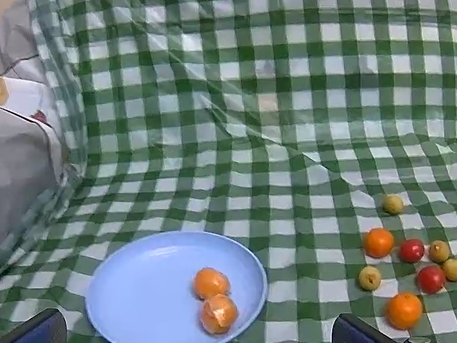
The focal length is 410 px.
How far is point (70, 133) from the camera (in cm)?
66.6
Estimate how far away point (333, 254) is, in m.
0.480
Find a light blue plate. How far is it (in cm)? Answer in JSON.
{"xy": [140, 302], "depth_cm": 45.0}
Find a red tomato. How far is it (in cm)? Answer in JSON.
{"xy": [429, 280], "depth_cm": 40.0}
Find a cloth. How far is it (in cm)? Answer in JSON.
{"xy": [250, 77], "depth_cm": 67.3}
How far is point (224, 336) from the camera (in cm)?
39.6
